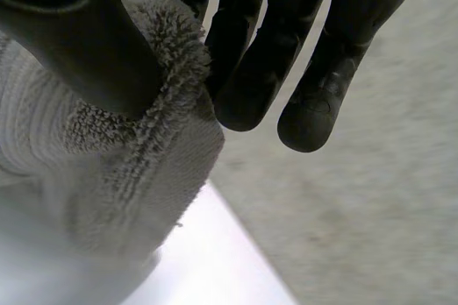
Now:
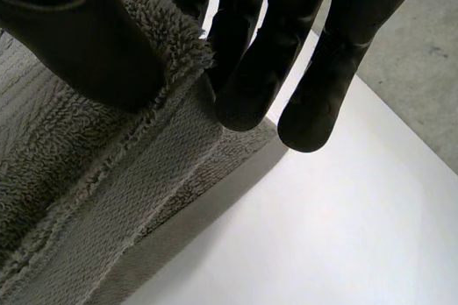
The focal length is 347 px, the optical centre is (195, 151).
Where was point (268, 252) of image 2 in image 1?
out of view
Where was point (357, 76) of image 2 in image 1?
[255, 246]
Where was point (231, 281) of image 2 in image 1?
out of view
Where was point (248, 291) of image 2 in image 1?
out of view
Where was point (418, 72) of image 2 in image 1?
[303, 254]
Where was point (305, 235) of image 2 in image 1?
out of view
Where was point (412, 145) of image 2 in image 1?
out of view
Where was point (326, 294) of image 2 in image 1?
out of view
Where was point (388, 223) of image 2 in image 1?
out of view
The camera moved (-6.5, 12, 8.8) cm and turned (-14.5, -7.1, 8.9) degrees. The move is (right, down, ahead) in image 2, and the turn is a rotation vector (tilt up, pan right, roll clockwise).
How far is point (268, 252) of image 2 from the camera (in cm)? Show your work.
In image 1: out of view, so can't triangulate
Estimated depth ≈ 21.9 cm
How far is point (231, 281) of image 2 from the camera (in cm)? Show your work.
In image 1: out of view, so can't triangulate
Estimated depth ≈ 19.2 cm
